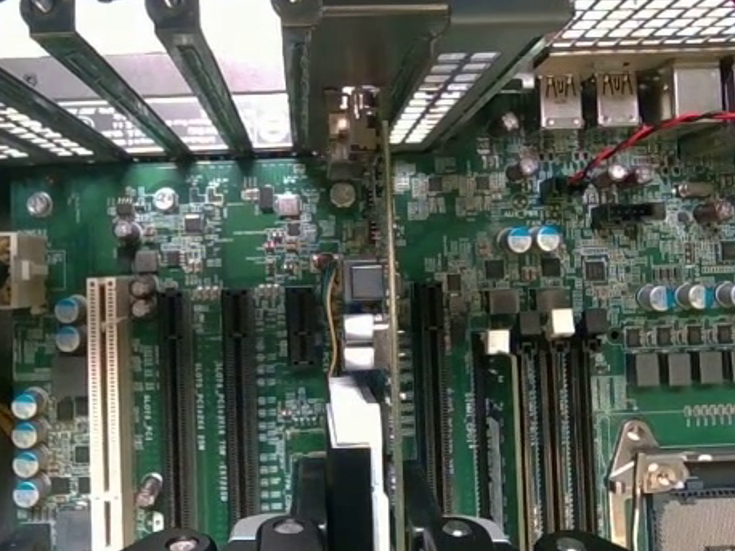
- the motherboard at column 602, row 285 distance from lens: 8.5 in
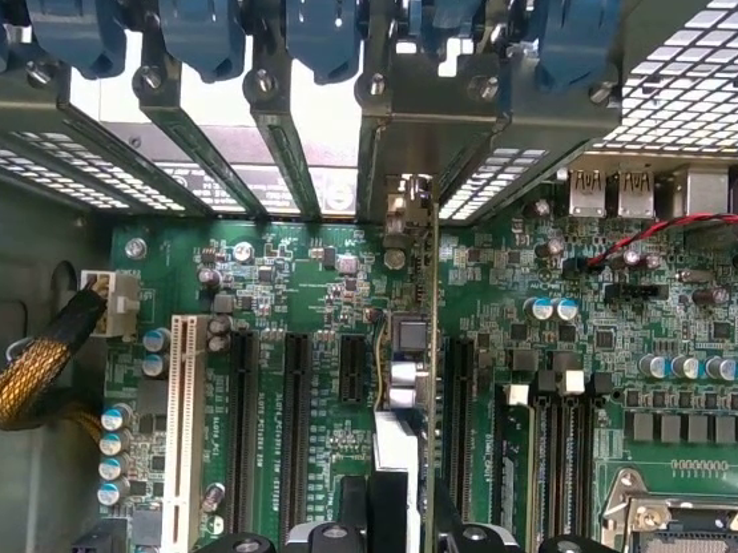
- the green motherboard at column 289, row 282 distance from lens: 8.0 in
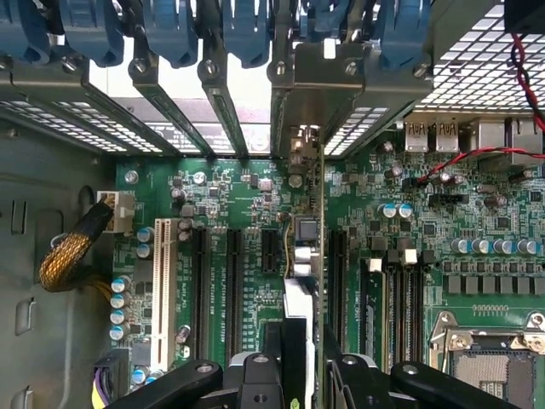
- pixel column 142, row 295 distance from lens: 7.9 in
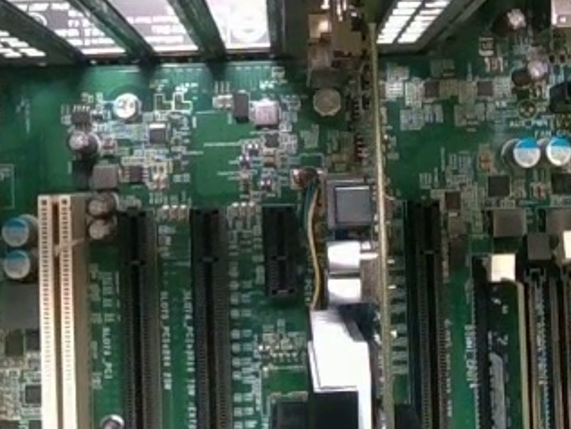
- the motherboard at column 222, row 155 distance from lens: 8.2 in
